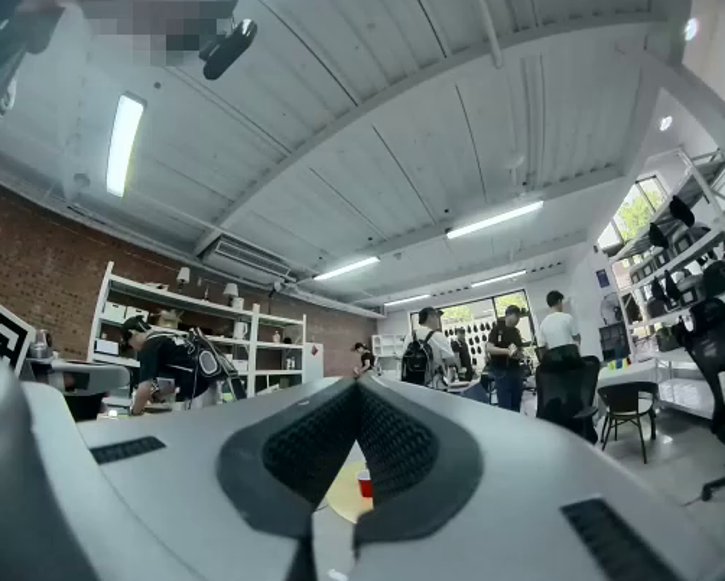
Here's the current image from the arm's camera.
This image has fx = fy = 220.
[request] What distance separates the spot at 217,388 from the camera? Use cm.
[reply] 127.2 cm.
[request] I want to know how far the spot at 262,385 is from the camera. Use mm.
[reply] 3343 mm.
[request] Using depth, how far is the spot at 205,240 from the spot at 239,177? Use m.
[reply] 1.336 m.
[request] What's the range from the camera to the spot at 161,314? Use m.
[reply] 2.219 m.
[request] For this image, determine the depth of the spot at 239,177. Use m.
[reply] 2.045 m.
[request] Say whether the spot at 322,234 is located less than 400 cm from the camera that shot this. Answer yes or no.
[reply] Yes.
